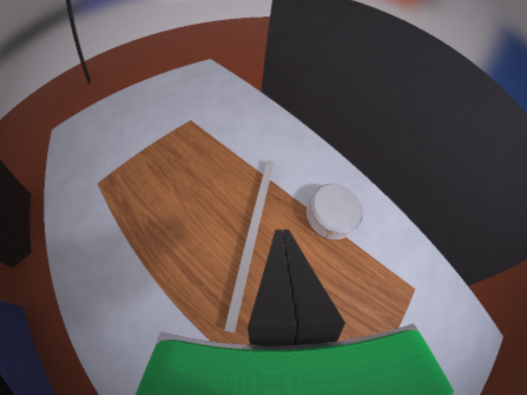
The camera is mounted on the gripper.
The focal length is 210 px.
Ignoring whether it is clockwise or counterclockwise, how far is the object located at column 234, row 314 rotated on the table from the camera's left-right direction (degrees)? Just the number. 78
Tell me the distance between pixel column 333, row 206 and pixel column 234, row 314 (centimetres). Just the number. 19.8
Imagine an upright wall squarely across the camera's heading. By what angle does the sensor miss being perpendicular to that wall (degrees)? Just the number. 32
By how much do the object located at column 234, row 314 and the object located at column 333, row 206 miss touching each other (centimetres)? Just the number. 6.6
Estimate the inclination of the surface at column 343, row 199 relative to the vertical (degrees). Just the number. 90
